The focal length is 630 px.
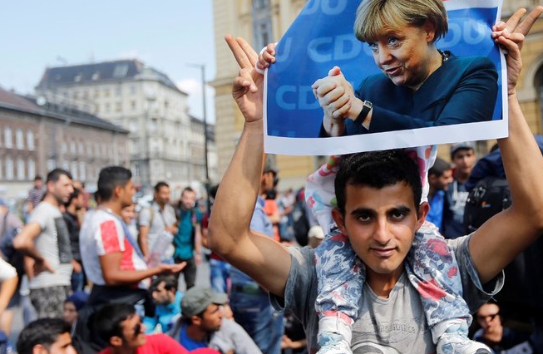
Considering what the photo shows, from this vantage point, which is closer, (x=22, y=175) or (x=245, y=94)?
(x=245, y=94)

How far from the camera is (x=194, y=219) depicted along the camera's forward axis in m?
10.3

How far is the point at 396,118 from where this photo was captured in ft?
5.80

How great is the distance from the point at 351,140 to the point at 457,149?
4505 millimetres

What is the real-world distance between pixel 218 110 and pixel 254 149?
29785 mm

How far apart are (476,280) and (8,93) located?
250 feet

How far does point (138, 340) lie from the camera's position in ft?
13.8

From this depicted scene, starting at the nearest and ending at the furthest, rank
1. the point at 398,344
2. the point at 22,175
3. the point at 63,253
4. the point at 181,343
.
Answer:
the point at 398,344 < the point at 181,343 < the point at 63,253 < the point at 22,175

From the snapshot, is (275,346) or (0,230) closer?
(275,346)

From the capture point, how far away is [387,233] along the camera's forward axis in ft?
5.82

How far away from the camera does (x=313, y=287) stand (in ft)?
6.27

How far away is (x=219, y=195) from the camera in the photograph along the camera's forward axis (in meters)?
1.86

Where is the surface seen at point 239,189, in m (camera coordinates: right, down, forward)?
(-0.09, 0.04, 1.86)

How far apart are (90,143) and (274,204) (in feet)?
254

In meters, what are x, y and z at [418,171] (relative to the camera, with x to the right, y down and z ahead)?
(0.45, -0.02, 1.89)

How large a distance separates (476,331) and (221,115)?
89.9ft

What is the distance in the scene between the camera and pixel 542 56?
70.1ft

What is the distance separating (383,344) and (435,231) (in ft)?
1.29

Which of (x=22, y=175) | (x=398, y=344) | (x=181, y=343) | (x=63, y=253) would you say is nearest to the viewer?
(x=398, y=344)

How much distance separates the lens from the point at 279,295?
191 cm

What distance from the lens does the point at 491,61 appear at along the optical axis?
175 cm

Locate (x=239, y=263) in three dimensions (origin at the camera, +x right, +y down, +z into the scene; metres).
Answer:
(-0.09, 0.26, 1.88)

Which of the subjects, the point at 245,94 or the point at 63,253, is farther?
the point at 63,253
